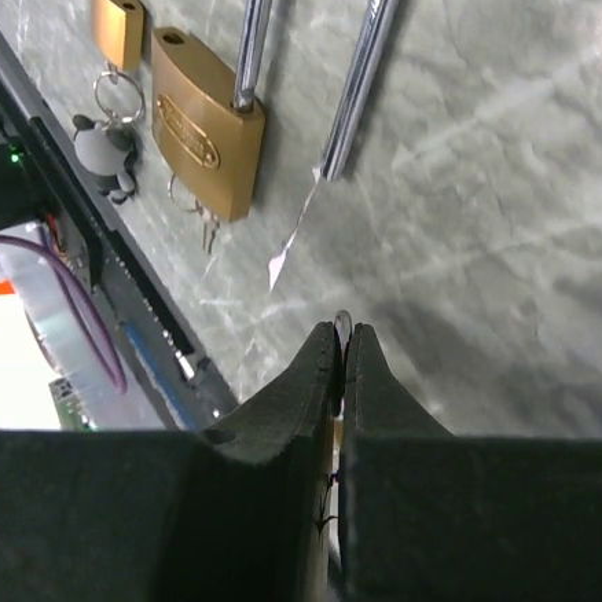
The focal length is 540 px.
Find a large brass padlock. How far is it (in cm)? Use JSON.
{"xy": [209, 142], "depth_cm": 17.9}
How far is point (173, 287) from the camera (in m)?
0.307
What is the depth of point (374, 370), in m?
0.108
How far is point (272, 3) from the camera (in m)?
0.154
